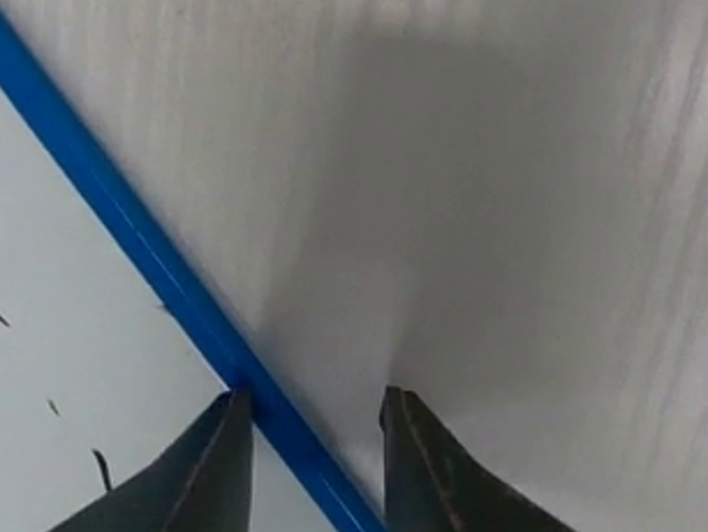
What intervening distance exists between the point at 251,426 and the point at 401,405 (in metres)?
0.024

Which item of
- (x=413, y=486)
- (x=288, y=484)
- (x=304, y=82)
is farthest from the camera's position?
(x=288, y=484)

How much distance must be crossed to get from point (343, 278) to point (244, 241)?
17mm

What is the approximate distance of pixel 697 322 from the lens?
0.134 metres

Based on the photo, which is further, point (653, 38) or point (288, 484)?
point (288, 484)

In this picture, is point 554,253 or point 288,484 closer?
point 554,253

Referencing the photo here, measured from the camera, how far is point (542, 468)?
146 millimetres

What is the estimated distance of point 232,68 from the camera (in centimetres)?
13.4

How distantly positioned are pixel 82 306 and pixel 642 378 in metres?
0.092

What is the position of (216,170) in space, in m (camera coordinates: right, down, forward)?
(-0.021, -0.015, 0.140)

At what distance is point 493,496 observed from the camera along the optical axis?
0.326 ft

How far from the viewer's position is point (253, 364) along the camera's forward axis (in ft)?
0.488

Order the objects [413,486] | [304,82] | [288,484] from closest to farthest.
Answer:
[413,486], [304,82], [288,484]

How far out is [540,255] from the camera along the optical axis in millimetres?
135

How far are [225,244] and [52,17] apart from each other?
0.043 m

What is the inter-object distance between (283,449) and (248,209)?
0.042 metres

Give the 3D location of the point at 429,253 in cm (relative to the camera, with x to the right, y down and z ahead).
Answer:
(1.1, -0.2, 13.8)

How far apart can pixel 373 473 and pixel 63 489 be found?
6.0cm

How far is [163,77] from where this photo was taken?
136mm

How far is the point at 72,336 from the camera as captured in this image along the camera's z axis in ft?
0.505

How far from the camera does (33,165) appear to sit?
14.5cm

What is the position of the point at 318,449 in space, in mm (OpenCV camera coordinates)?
(-6, 31, 152)
